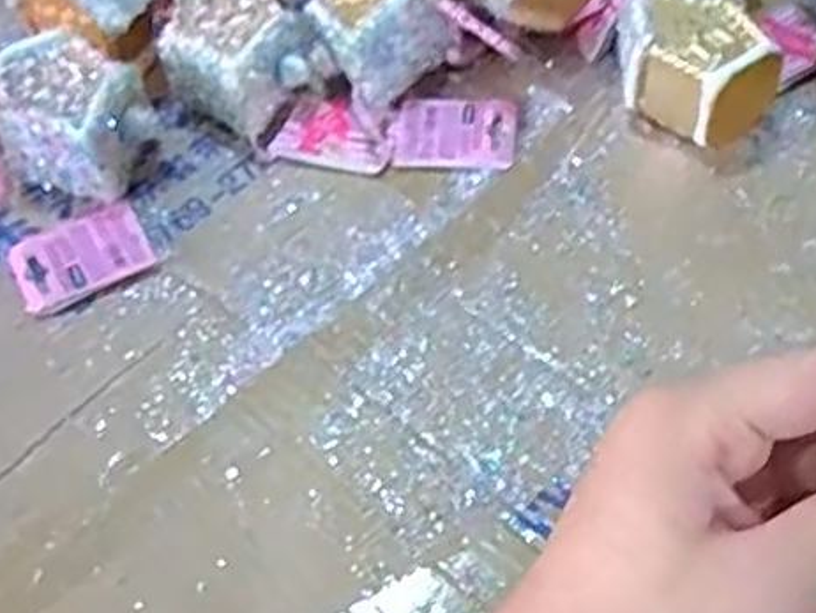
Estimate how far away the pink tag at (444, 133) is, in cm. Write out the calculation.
Endpoints: (386, 132), (518, 132)
Physical size ≈ 6.7 cm
Size in the image = 518 − 386 = 132 px
Focal length ≈ 1060 px
Depth = focal length × physical size / size in the image = 1060 × 6.7 / 132 = 53.8 cm
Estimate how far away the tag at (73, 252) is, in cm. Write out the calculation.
Endpoints: (16, 287), (143, 227)
Physical size ≈ 6.6 cm
Size in the image = √((143 − 16)² + (287 − 227)²) = 140 px
Depth = focal length × physical size / size in the image = 1060 × 6.6 / 140 = 50.0 cm
